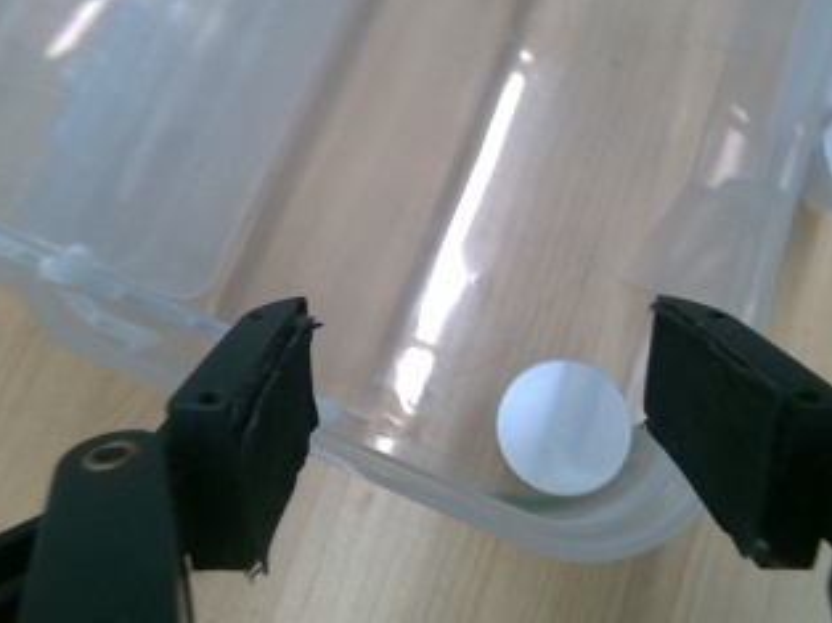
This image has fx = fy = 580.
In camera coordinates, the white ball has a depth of 220 millimetres.
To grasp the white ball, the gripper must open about 50 millimetres.
